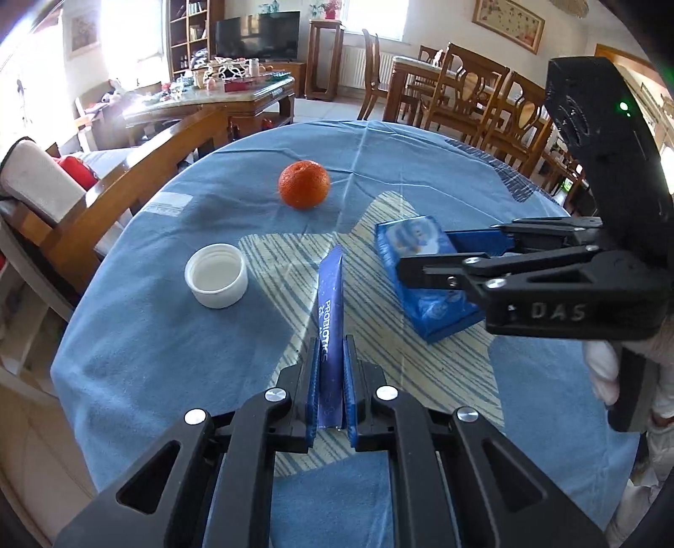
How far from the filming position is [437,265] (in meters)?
0.12

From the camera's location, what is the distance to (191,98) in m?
1.33

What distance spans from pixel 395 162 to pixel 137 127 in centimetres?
252.1

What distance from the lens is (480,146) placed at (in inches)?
60.92

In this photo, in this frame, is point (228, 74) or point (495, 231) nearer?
point (495, 231)

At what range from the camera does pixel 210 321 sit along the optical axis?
0.439ft

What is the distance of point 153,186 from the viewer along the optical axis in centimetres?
63.5

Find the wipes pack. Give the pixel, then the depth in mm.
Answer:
[415, 240], 157 mm

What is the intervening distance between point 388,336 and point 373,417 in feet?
0.25

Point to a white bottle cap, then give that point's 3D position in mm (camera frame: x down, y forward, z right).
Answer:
(216,275), at (-4, 141, -67)

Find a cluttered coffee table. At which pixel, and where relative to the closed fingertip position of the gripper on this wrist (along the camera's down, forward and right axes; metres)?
(219,93), offset (-1.358, 1.220, -0.792)

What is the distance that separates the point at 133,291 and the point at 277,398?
0.13 m

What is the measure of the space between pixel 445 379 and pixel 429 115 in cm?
195.0

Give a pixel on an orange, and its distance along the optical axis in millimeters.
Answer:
(304, 184), 182 millimeters

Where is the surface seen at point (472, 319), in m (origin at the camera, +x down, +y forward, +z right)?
(0.023, 0.140, 0.084)

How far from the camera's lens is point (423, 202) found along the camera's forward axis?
0.731 ft

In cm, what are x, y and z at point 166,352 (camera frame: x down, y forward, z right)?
(3.9, 11.7, -9.0)

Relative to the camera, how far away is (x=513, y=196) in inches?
10.39

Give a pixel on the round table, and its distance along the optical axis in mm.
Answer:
[169, 337], 122 mm

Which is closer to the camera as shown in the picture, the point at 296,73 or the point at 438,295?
the point at 438,295

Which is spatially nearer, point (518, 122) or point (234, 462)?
point (234, 462)

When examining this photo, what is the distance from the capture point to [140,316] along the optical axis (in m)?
0.12
